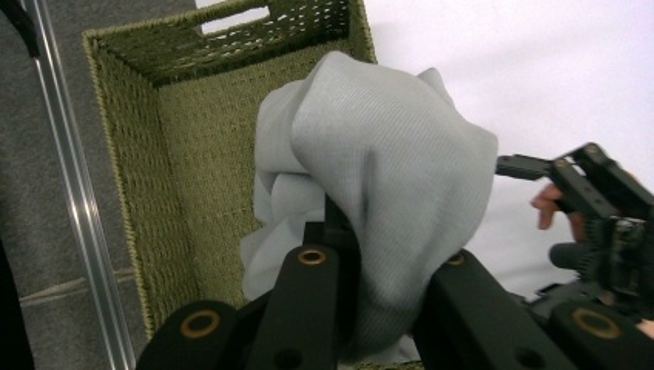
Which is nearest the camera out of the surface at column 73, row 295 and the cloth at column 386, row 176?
cloth at column 386, row 176
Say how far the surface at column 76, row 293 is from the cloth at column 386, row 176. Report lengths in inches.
54.4
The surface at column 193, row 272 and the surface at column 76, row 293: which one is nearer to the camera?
surface at column 193, row 272
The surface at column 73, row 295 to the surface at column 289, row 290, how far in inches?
54.3
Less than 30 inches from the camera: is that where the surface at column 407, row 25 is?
Yep.
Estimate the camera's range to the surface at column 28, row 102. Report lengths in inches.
43.7
